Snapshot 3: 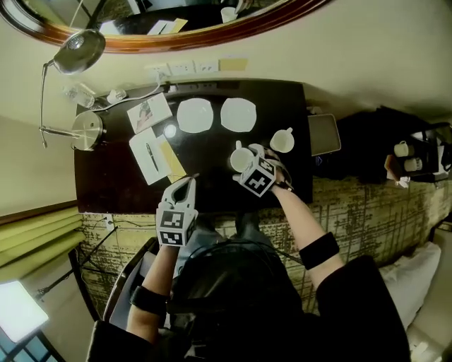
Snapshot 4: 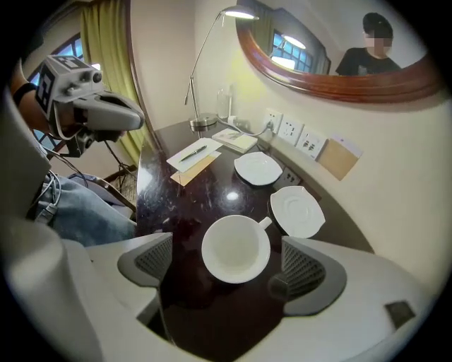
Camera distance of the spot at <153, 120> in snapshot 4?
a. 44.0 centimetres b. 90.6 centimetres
b
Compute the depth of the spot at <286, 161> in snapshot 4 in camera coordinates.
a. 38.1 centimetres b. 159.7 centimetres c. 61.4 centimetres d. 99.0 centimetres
a
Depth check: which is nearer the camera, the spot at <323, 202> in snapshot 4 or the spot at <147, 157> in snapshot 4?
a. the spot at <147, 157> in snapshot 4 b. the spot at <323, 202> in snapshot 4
b
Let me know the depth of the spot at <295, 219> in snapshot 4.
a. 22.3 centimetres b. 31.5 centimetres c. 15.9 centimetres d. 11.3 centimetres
a
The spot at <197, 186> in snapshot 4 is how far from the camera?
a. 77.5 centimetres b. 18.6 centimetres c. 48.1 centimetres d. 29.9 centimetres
d
